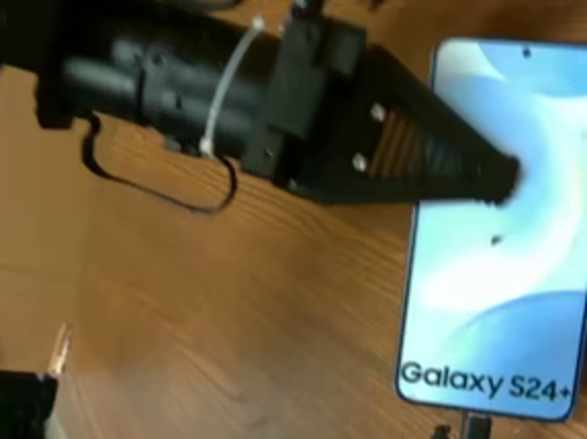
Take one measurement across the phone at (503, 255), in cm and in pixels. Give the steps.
True size ~ 15.5 cm
Edges: (484, 411), (531, 44)
Size in pixels = sqrt((531 - 484)**2 + (411 - 44)**2) = 370 px
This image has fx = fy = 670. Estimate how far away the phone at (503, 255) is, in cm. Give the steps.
Distance from the camera = focal length * true size / size in pixels = 670 * 15.5 / 370 = 28.1 cm
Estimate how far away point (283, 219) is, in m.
0.52
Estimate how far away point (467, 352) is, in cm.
28.2
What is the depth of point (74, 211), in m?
0.91
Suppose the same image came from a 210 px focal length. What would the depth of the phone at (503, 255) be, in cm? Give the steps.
Distance from the camera = focal length * true size / size in pixels = 210 * 15.5 / 370 = 8.8 cm
